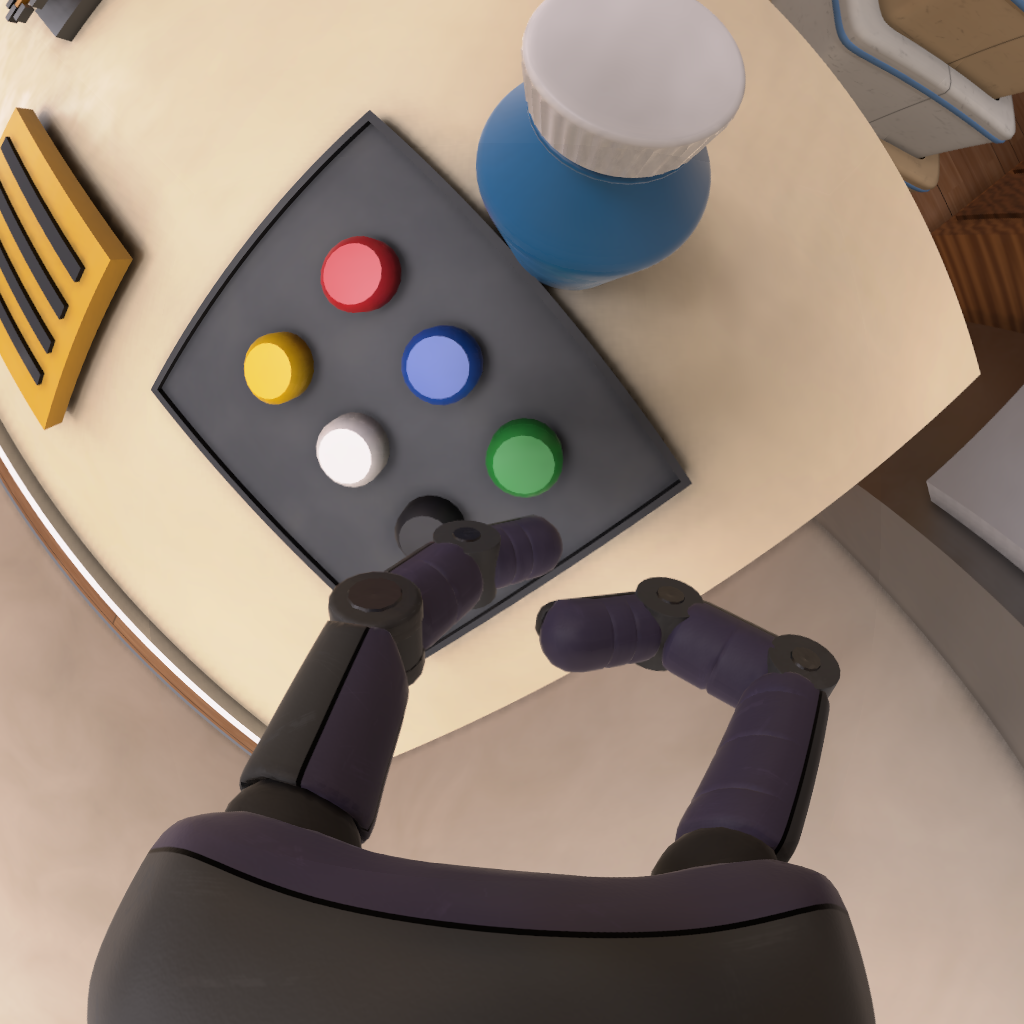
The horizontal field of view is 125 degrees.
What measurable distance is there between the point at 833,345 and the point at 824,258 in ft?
0.145

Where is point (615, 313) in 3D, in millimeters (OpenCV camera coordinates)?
(46, -88, 193)

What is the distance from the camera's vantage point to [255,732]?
0.328 meters

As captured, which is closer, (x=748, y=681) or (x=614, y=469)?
(x=748, y=681)

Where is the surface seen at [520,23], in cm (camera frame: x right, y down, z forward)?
(0.4, -22.5, 13.2)

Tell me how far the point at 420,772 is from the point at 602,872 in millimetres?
869

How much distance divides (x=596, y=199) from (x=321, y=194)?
166 mm

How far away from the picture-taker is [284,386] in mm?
191

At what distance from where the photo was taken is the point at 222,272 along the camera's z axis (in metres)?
0.191

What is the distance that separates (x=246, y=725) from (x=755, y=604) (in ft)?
3.565

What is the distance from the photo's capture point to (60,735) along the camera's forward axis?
106.8 centimetres

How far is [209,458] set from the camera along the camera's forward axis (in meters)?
0.221

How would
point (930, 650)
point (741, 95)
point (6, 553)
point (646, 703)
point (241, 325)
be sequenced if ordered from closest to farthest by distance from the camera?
1. point (741, 95)
2. point (241, 325)
3. point (930, 650)
4. point (646, 703)
5. point (6, 553)

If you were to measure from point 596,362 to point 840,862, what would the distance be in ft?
2.662

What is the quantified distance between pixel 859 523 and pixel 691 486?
0.768 metres

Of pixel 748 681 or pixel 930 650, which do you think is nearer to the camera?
pixel 748 681

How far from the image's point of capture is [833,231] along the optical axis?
0.162 metres

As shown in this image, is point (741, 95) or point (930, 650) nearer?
point (741, 95)

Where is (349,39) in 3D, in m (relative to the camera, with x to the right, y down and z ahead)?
(-0.079, -0.231, 0.136)

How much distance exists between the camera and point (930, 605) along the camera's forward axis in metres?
0.542

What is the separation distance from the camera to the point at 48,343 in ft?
0.575

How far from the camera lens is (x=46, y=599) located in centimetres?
129.8

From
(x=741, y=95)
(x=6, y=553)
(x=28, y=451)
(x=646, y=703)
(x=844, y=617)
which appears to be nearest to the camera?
(x=741, y=95)
